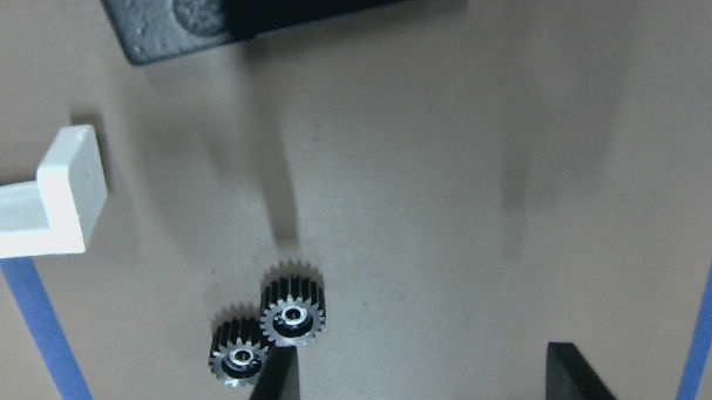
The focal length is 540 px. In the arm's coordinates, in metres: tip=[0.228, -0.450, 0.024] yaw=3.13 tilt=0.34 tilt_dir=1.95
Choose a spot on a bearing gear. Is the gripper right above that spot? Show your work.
Bearing gear: pixel (293, 304)
Where the gripper would land: (400, 294)
Error right in the picture ≈ -0.037 m
Error up in the picture ≈ 0.007 m
Picture right, in the arm's axes = (cos(yaw), sin(yaw)) = (cos(3.13), sin(3.13)) = (-1.000, 0.012)
Picture up, in the arm's axes = (-sin(yaw), cos(yaw)) = (-0.012, -1.000)
Move = error right × picture right + error up × picture up = -0.037 × (-1.000, 0.012) + 0.007 × (-0.012, -1.000) = (0.037, -0.007) m
Goal = tip + move = (0.228, -0.450) + (0.037, -0.007) = (0.265, -0.457) m
Length of the move = √(0.037² + (-0.007)²) = 0.038 m
Lined up (within 0.02 m)? 0.038 ≥ 0.02, so no
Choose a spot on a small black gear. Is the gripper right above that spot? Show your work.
Small black gear: pixel (238, 346)
Where the gripper would land: (400, 294)
Error right in the picture ≈ -0.056 m
Error up in the picture ≈ -0.007 m
Picture right, in the arm's axes = (cos(yaw), sin(yaw)) = (cos(3.13), sin(3.13)) = (-1.000, 0.012)
Picture up, in the arm's axes = (-sin(yaw), cos(yaw)) = (-0.012, -1.000)
Move = error right × picture right + error up × picture up = -0.056 × (-1.000, 0.012) + (-0.007) × (-0.012, -1.000) = (0.056, 0.006) m
Goal = tip + move = (0.228, -0.450) + (0.056, 0.006) = (0.284, -0.444) m
Length of the move = √(0.056² + 0.006²) = 0.056 m
Lined up (within 0.02 m)? 0.056 ≥ 0.02, so no
